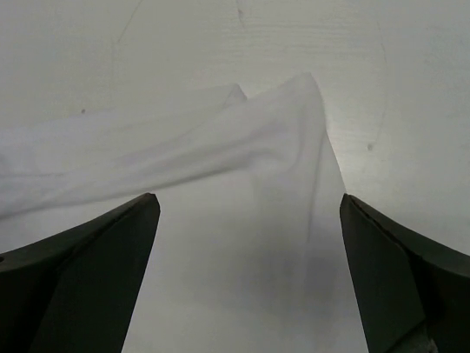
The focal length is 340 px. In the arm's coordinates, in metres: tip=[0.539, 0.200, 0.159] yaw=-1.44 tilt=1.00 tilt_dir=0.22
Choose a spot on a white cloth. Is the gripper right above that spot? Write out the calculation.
White cloth: at (247, 288)
Where the gripper would land: (281, 202)
Offset right in the image ≈ -0.030 m
Offset up in the image ≈ -0.074 m
Image right, in the arm's axes = (cos(yaw), sin(yaw)) = (cos(-1.44), sin(-1.44)) = (0.130, -0.991)
Image up, in the arm's axes = (-sin(yaw), cos(yaw)) = (0.991, 0.130)
Move = offset right · image right + offset up · image up = -0.030 · (0.130, -0.991) + (-0.074) · (0.991, 0.130) = (-0.077, 0.020) m
Target = tip + move = (0.539, 0.200) + (-0.077, 0.020) = (0.462, 0.220) m
Distance to move = √((-0.077)² + 0.020²) = 0.080 m
Lined up (within 0.02 m)? 0.080 ≥ 0.02, so no
